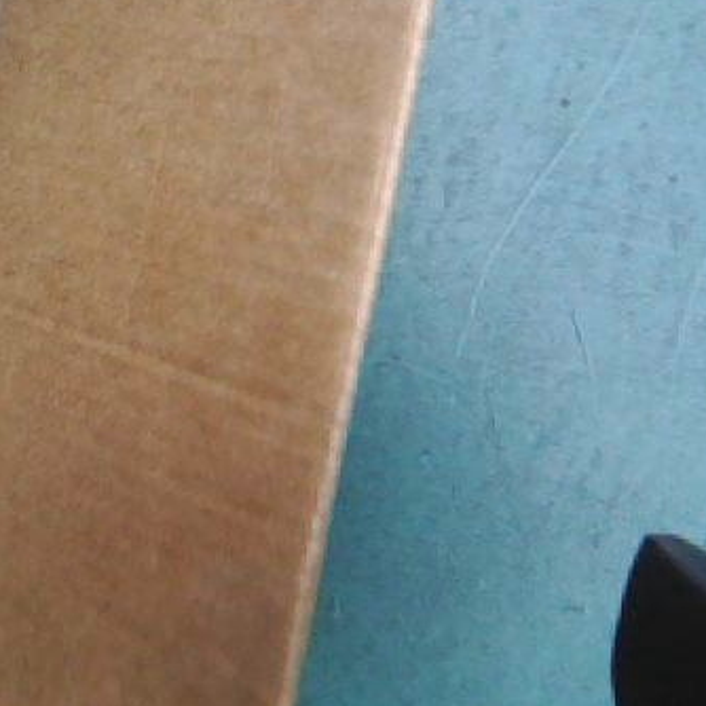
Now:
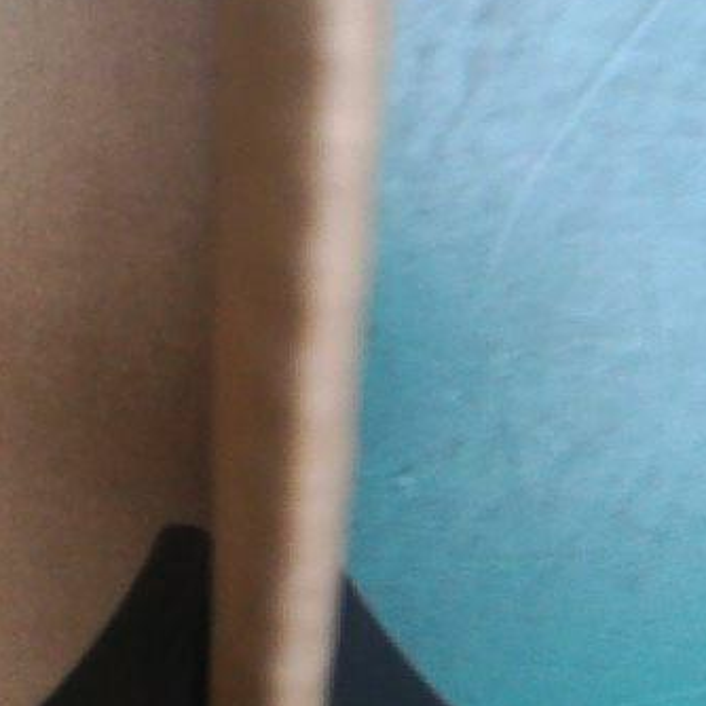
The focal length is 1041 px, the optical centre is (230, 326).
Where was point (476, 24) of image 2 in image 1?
[450, 168]
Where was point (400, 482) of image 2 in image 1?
[422, 462]
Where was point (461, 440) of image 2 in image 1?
[462, 435]
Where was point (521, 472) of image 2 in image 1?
[505, 458]
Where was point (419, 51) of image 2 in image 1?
[417, 184]
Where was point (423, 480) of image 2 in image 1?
[438, 464]
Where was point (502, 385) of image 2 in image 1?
[486, 396]
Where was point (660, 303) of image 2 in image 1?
[586, 338]
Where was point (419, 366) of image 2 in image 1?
[430, 383]
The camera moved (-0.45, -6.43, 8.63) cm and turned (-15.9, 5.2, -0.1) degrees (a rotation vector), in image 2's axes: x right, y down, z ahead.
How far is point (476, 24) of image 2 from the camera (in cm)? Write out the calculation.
Match in image 1: (450, 168)
Lens distortion: small
Without the rotation = (450, 168) rotated by (15.9, -5.2, 0.1) degrees = (367, -144)
Shift in y = -144 − 24 = -168 px
Pixels from centre = -144 − 326 = -470 px
Depth = (focal length × move down − pixels from centre × move ahead) / shift = (1041 × (-6.43) − (-470) × 8.63) / (-168) = (-6693.63 − (-4056.1)) / (-168) = -2637.53 / (-168) = 15.7 cm
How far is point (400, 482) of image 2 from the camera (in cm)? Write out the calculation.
Match in image 1: (422, 462)
Lens distortion: small
Without the rotation = (422, 462) rotated by (15.9, -5.2, 0.1) degrees = (325, 171)
Shift in y = 171 − 482 = -311 px
Pixels from centre = 171 − 326 = -155 px
Depth = (focal length × move down − pixels from centre × move ahead) / shift = (1041 × (-6.43) − (-155) × 8.63) / (-311) = (-6693.63 − (-1337.65)) / (-311) = -5355.98 / (-311) = 17.2 cm
